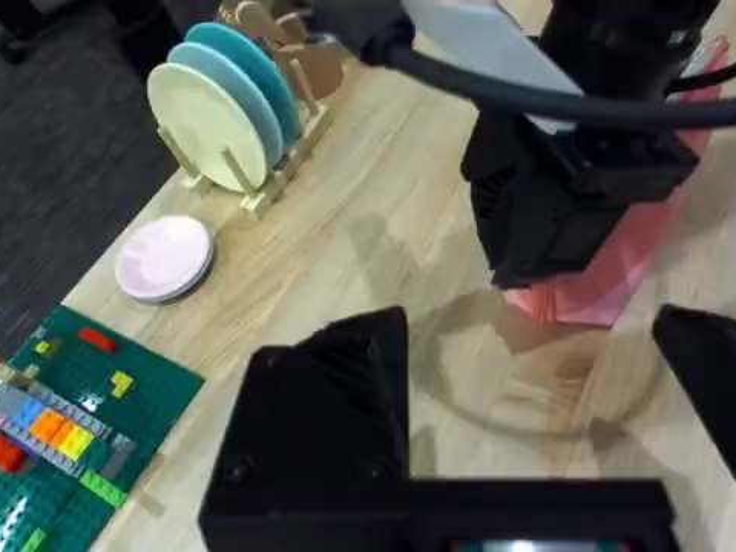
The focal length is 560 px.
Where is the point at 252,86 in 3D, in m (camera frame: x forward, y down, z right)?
(0.418, -0.139, -0.084)

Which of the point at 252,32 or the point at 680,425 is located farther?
the point at 252,32

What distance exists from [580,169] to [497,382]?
18.4 centimetres

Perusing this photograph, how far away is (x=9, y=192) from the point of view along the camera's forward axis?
1.927 metres

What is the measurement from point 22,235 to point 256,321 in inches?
67.16

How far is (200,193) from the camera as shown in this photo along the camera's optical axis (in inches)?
20.07

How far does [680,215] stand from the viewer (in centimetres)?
39.4

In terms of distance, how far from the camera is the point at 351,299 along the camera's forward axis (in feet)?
1.379

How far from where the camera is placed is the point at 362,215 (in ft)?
1.513

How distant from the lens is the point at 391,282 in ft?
1.381

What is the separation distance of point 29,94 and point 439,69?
249.7 cm

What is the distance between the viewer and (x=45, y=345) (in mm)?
447

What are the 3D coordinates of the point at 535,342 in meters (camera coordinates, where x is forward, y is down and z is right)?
(0.370, 0.045, 0.114)

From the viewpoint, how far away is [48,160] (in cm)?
197.4

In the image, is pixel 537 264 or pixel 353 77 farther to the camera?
pixel 353 77

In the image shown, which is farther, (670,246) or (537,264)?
(670,246)

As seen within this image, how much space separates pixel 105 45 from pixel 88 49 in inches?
2.90

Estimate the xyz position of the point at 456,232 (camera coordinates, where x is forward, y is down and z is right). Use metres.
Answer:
(0.431, -0.034, 0.069)

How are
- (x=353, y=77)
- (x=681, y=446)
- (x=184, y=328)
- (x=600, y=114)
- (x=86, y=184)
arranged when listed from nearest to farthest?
(x=600, y=114), (x=681, y=446), (x=184, y=328), (x=353, y=77), (x=86, y=184)

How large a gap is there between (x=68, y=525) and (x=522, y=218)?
346 mm

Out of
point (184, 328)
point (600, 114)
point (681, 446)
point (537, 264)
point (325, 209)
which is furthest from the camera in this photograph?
point (325, 209)

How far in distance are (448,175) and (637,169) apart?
250 millimetres

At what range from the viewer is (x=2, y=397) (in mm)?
358
